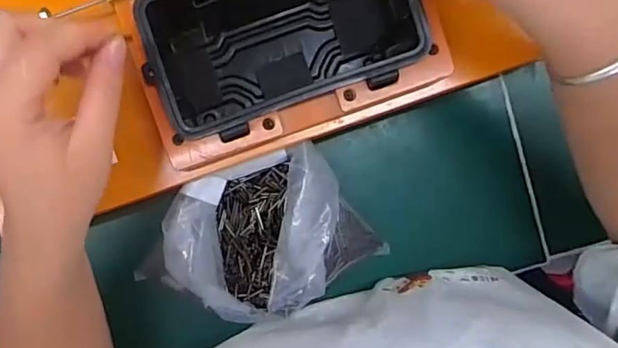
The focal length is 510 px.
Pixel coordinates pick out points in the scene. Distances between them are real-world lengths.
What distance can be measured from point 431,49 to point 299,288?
19.6 cm

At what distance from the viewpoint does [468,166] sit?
0.468 m

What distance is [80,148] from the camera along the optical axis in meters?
0.251

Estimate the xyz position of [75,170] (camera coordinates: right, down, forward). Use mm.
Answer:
(-119, -2, 250)

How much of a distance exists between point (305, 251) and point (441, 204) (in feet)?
0.464

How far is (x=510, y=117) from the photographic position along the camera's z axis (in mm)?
463

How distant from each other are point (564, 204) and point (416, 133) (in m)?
0.134

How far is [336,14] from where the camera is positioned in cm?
40.6

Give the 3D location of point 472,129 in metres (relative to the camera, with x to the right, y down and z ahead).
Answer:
(0.139, -0.037, 0.465)

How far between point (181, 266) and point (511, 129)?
0.301 metres

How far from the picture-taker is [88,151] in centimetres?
25.5

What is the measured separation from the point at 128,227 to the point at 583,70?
0.356m

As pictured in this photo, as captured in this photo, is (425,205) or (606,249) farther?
(425,205)

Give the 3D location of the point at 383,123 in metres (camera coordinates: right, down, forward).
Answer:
(0.062, -0.042, 0.451)

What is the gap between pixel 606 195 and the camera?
1.264 feet

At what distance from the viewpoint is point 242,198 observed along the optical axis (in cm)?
41.3

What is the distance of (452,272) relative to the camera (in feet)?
1.327

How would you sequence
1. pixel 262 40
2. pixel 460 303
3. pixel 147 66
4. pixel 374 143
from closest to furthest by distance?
pixel 147 66, pixel 460 303, pixel 262 40, pixel 374 143

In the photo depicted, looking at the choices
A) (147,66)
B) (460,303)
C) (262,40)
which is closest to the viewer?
(147,66)

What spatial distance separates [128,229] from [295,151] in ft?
0.567

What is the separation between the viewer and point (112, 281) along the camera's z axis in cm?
44.7

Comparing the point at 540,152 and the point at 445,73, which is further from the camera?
the point at 540,152

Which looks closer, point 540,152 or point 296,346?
point 296,346
